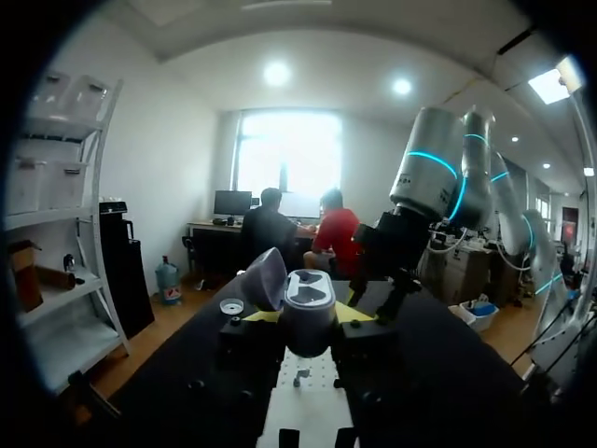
Prompt: In this picture, how far from the camera is the case at (307, 307)?
[a] 4 centimeters
[b] 8 centimeters
[c] 18 centimeters
[d] 40 centimeters
Response: b

Prompt: Compute the depth of the spot at (444, 90) in camera coordinates.
[a] 142 centimeters
[b] 66 centimeters
Response: a

Prompt: Which is the more faraway one, the spot at (295, 356) or the spot at (269, 161)?
[a] the spot at (269, 161)
[b] the spot at (295, 356)
Response: a

